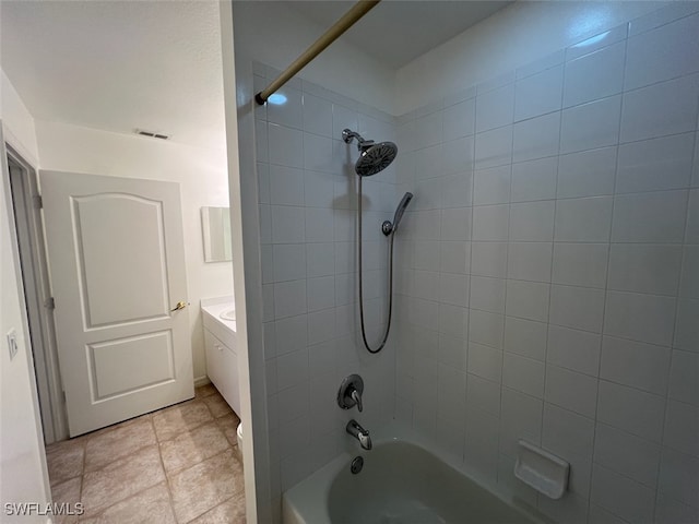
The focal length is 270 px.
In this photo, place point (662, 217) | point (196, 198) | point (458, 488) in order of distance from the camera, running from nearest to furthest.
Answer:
point (662, 217)
point (458, 488)
point (196, 198)

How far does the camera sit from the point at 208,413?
231 cm

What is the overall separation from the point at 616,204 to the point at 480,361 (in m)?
0.79

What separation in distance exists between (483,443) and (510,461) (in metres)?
0.12

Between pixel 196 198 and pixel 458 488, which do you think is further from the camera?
pixel 196 198

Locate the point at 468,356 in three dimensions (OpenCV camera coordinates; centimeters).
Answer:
(57, 45, 129)

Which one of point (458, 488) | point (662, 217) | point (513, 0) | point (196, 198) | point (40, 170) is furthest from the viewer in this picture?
point (196, 198)

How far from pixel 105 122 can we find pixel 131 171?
1.24ft

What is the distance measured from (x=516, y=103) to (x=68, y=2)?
69.6 inches

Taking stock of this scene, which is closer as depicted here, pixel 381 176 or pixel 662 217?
pixel 662 217

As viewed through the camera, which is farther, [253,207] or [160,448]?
[160,448]

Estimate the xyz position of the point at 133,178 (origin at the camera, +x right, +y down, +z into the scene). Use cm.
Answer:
(-169, -65, 212)

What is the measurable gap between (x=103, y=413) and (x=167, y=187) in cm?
186

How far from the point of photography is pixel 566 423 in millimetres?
1026

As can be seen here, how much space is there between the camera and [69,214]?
1927 millimetres

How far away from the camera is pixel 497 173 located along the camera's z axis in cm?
114

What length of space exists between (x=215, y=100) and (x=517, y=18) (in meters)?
1.70

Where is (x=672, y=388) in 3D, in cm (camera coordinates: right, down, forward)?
(99, 39, 83)

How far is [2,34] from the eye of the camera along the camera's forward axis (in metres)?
1.14

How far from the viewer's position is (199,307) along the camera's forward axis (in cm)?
266

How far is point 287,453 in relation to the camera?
1185 mm

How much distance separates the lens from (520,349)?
1.12 m

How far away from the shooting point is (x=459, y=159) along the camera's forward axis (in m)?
1.26
